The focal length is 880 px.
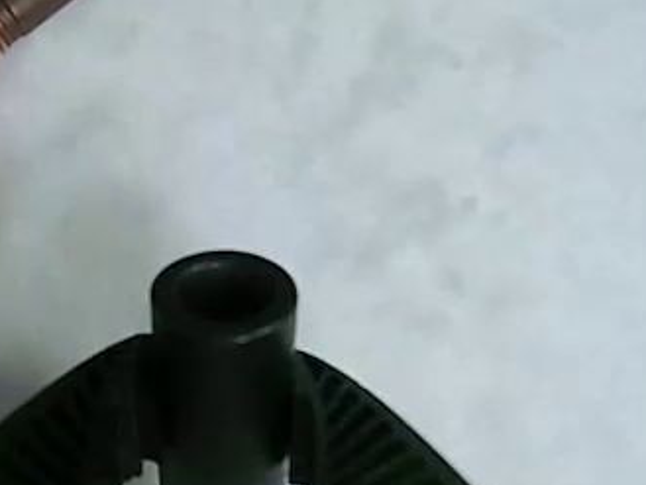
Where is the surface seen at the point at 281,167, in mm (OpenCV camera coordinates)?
(-8, -14, 162)

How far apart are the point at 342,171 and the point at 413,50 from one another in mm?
30

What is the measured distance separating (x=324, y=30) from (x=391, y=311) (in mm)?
56

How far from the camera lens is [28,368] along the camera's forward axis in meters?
0.142

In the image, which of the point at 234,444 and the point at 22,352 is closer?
the point at 234,444

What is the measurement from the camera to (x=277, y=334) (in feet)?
0.379

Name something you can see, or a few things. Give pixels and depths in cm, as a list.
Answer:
- upright black sleeve (222, 303): 12.6 cm

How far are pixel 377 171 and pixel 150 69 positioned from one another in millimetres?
46

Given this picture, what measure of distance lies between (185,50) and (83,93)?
2.1 centimetres

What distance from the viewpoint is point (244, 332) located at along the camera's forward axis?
11.2 cm

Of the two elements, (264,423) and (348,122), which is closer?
(264,423)

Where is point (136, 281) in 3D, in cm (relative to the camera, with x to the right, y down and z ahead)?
(-3.2, 0.7, 15.0)

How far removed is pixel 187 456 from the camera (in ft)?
0.402

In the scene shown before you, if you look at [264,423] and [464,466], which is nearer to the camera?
[264,423]

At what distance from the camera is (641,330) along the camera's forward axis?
171 mm

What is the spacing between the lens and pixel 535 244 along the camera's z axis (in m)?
0.170

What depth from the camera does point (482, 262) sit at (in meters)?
0.167

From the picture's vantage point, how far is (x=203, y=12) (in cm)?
16.6
